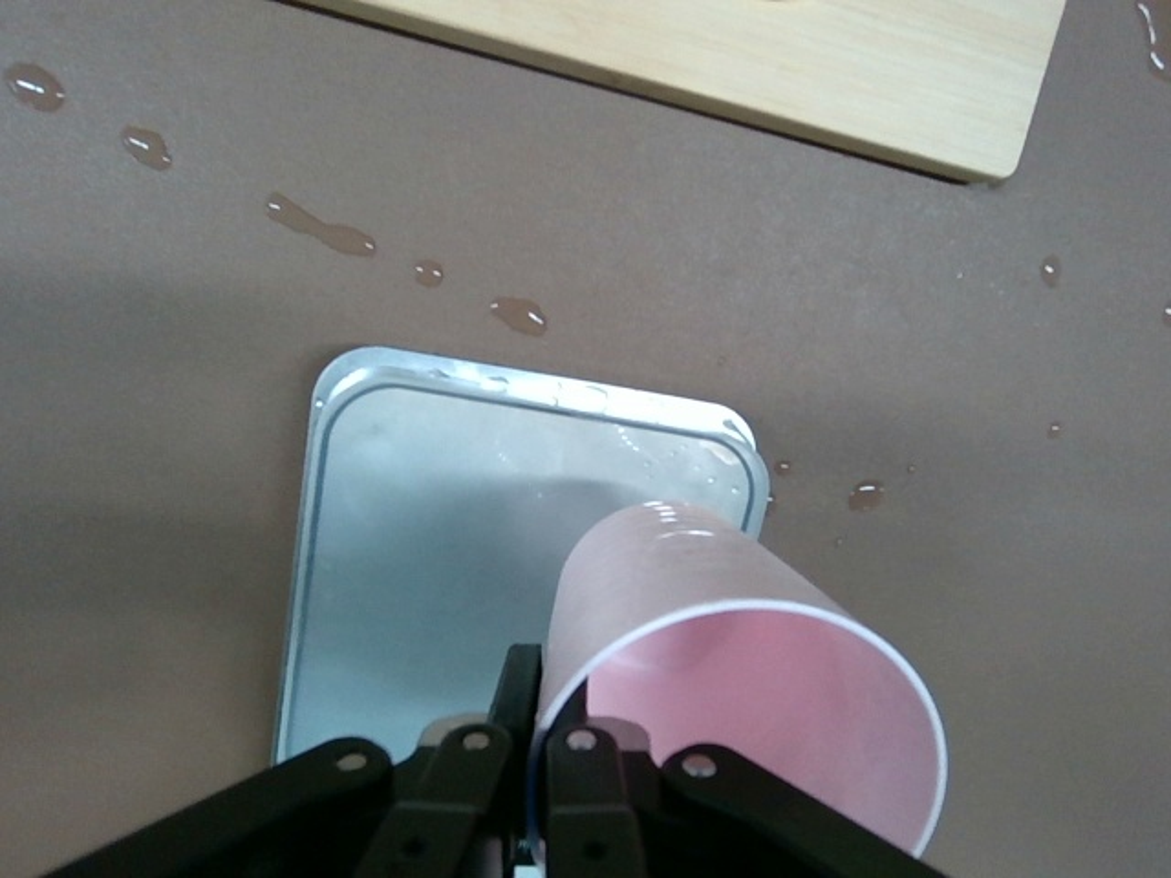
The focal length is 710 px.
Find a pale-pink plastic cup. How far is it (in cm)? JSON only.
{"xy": [732, 705], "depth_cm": 20.4}
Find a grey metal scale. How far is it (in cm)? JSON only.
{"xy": [410, 531], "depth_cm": 21.2}
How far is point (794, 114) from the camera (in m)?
0.230
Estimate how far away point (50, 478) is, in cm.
22.6
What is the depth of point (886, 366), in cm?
27.0
